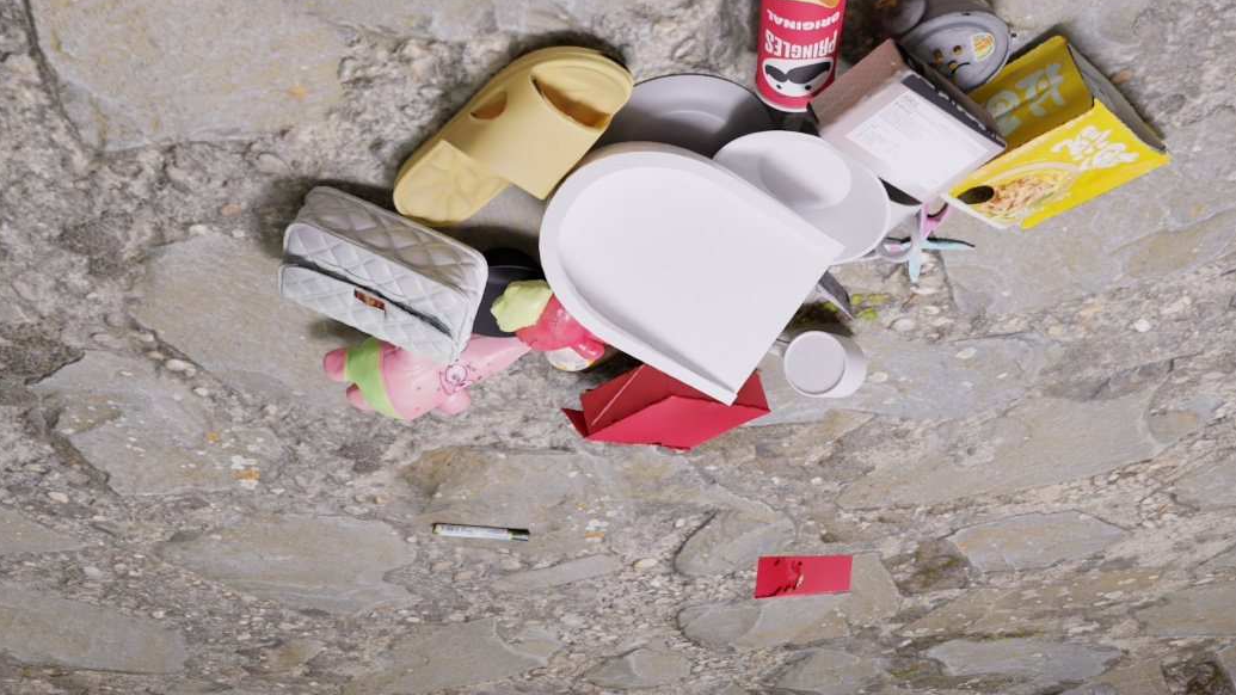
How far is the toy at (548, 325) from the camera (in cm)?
110.1
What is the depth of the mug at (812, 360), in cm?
126.7
